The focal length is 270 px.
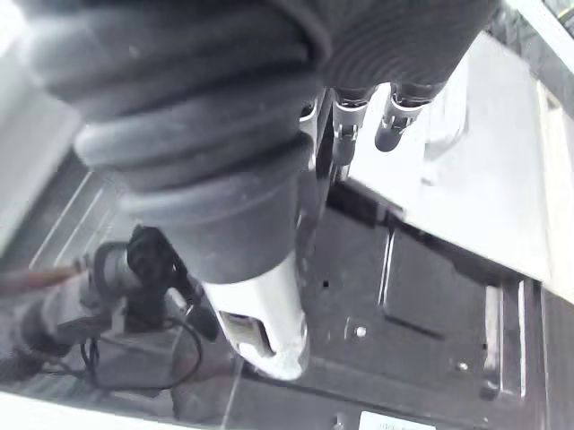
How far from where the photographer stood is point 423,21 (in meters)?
0.06

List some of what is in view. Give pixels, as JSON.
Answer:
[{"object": "glossy dark panel", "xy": [431, 295]}]

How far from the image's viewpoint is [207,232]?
60 millimetres

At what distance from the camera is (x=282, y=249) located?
69 millimetres

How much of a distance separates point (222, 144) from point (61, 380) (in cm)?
13.7

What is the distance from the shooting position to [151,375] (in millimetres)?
123

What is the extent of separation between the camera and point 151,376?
0.402 ft

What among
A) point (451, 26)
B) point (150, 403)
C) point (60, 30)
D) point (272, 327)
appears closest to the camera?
point (60, 30)

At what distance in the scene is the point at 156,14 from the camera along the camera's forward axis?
4.0 centimetres

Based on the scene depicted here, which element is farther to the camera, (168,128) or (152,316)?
(152,316)

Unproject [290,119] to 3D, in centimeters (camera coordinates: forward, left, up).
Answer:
(5.6, -0.2, 2.2)

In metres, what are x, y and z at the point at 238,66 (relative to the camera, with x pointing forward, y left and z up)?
(0.047, 0.007, 0.028)

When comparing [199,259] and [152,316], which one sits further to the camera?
[152,316]

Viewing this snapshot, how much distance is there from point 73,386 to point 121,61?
139mm

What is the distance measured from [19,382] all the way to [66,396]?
0.02m

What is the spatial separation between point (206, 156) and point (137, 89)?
0.048 feet

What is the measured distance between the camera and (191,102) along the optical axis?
0.04 metres

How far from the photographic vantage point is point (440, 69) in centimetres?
7.6
